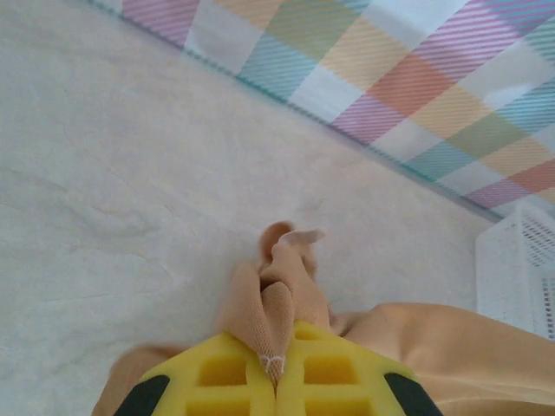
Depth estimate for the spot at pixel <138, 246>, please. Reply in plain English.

About 0.36 metres from the camera.

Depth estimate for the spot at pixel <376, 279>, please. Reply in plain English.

About 0.50 metres from the camera.

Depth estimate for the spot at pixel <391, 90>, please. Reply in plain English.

About 0.50 metres from the camera.

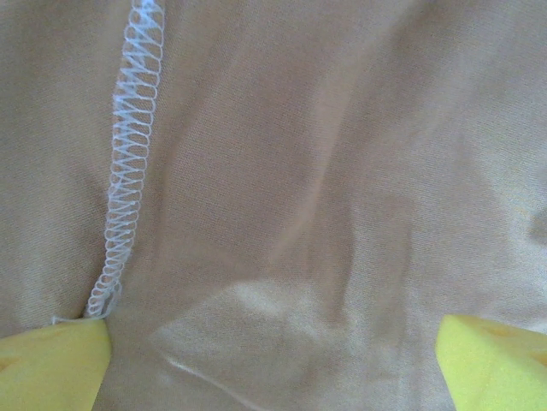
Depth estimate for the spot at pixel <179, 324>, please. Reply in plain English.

About 0.10 metres from the camera.

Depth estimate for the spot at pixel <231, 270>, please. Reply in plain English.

About 0.09 metres from the camera.

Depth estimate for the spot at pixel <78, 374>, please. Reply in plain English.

About 0.08 metres from the camera.

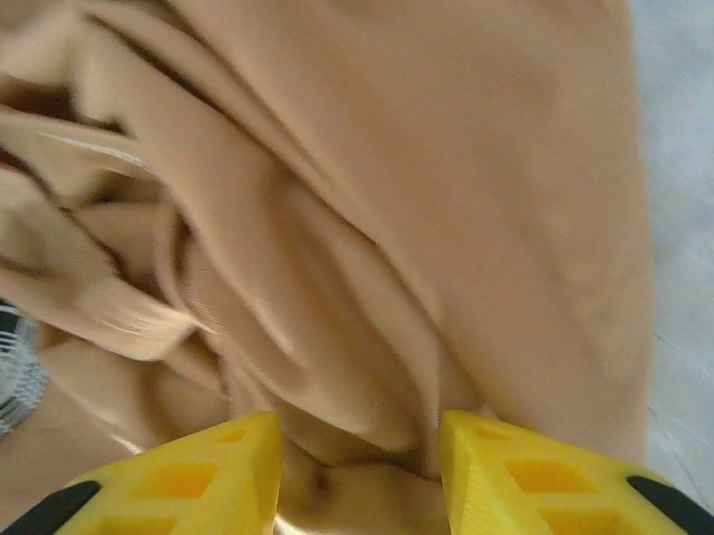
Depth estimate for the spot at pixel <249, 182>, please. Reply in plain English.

About 0.09 metres from the camera.

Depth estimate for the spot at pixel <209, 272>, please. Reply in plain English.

About 0.10 metres from the camera.

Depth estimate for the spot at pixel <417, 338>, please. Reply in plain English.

About 0.09 metres from the camera.

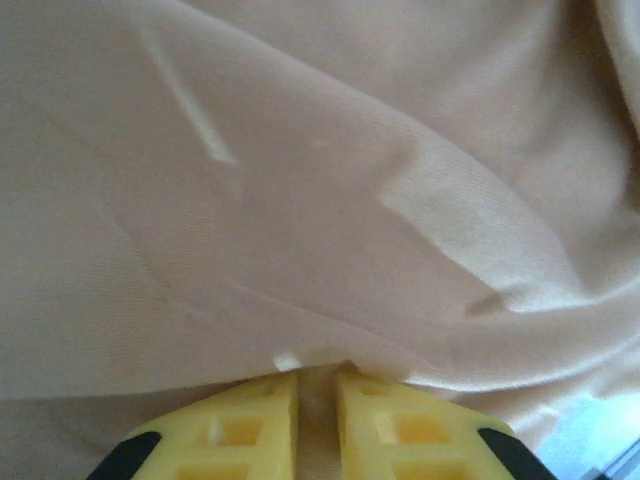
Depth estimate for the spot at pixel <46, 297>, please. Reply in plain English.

About 0.07 metres from the camera.

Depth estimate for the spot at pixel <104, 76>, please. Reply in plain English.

About 0.07 metres from the camera.

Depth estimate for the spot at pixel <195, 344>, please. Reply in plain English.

About 0.08 metres from the camera.

